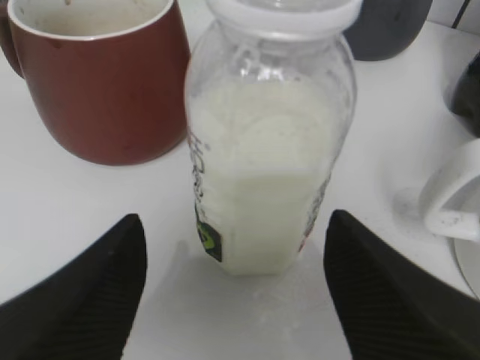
(1) Estimate the left/right move needed to align the gripper with the milk at pixel <267, 161>. Answer in cm. No need to be exact. Positive means left.
Solution: -1
(2) How far should the fingers shift up or down, in the wrist frame, to be in line with the milk at pixel <267, 161> in cm? No need to be exact. Use signs: + is up.
Solution: +3
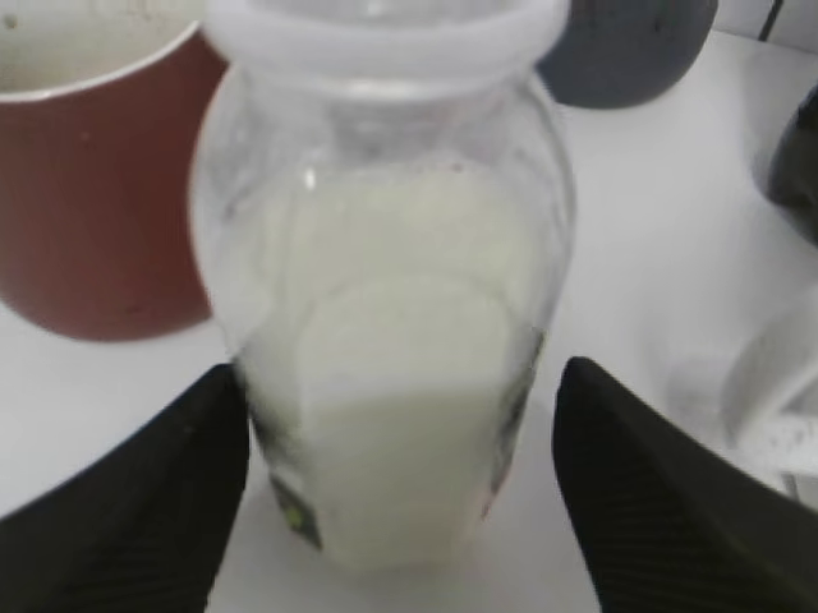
(3) How far should the fingers shift up or down, in the wrist frame, to be in line with the milk at pixel <384, 370> in cm? No need to be exact. Use signs: + is up.
Solution: +3
